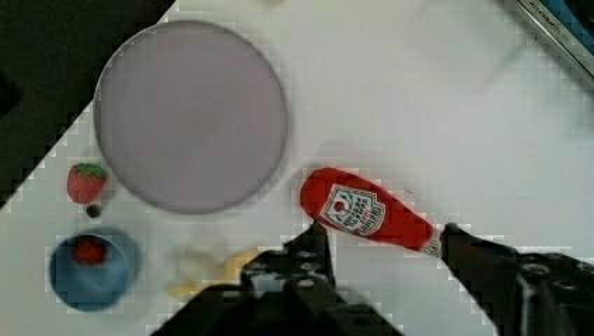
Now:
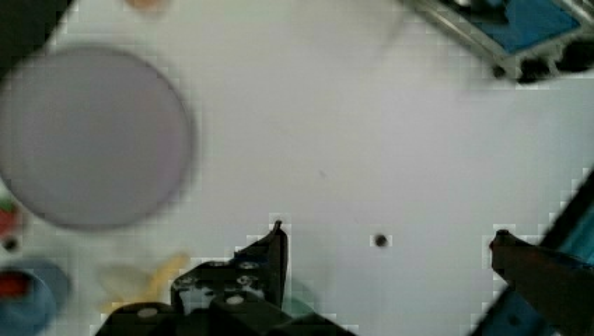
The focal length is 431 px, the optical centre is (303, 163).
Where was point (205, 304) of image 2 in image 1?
on the gripper
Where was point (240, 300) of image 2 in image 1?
on the gripper
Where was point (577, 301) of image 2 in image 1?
on the gripper
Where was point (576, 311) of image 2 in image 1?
on the gripper
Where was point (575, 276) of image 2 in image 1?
on the gripper
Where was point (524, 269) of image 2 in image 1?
on the gripper
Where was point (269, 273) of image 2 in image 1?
on the gripper
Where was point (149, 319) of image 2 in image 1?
on the gripper
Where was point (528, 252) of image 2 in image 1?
on the gripper
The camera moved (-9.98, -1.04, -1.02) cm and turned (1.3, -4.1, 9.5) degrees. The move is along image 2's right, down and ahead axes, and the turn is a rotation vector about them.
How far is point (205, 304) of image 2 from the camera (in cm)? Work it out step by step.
Same point in image 1: it moves with the camera, so can't triangulate
Depth ≈ 10.4 cm
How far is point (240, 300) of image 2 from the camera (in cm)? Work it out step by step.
Same point in image 1: it moves with the camera, so can't triangulate
Depth ≈ 10.1 cm
